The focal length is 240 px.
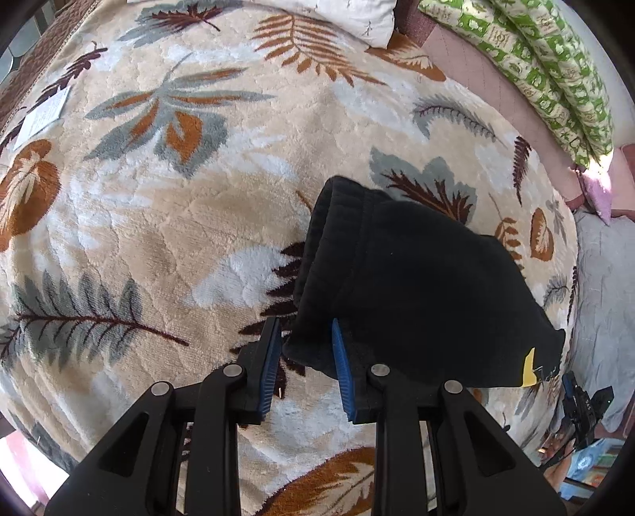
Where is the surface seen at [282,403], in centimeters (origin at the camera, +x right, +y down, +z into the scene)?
(-1.5, 9.6, 14.2)

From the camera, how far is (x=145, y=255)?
0.130 meters

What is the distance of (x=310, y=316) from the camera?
0.416 feet

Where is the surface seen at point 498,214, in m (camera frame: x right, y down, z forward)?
(0.258, -0.061, 0.246)

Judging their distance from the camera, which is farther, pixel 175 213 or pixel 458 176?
pixel 458 176

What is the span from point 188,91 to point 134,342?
20.1 centimetres

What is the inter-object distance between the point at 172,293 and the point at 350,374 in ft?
0.375

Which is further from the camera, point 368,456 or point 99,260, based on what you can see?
point 368,456

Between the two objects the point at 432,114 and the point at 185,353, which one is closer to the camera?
the point at 185,353

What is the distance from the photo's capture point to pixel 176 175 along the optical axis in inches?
5.53

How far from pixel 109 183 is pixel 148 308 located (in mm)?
96

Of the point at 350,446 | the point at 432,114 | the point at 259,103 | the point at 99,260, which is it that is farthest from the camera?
the point at 432,114

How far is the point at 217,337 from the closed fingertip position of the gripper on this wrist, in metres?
0.055

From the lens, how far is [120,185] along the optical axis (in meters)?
0.130

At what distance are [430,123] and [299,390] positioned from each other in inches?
12.05

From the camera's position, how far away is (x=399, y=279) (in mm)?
139

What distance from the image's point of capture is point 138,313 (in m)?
0.126

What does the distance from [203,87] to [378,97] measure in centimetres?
17.9

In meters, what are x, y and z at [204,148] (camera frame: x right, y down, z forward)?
(-0.072, -0.079, 0.150)

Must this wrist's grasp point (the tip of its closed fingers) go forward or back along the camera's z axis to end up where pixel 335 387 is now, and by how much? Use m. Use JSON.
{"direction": "forward", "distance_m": 0.025}

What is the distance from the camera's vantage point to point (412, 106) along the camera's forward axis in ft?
0.748

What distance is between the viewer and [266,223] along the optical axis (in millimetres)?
153

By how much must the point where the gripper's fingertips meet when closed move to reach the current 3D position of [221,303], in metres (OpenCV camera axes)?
(-0.051, -0.008, 0.012)

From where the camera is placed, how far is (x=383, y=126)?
0.681ft

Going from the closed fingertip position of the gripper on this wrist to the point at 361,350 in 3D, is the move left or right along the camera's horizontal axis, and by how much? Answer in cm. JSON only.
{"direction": "right", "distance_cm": 2.3}

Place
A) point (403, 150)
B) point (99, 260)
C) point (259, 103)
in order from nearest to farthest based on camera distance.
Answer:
point (99, 260)
point (259, 103)
point (403, 150)

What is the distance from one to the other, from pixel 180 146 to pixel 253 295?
118mm
